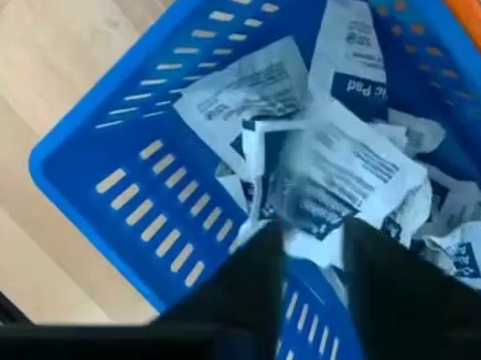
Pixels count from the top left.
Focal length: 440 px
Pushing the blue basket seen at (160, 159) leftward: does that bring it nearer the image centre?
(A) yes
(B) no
(B) no

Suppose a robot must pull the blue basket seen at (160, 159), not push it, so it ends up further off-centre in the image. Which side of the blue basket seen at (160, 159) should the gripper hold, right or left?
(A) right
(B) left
(B) left

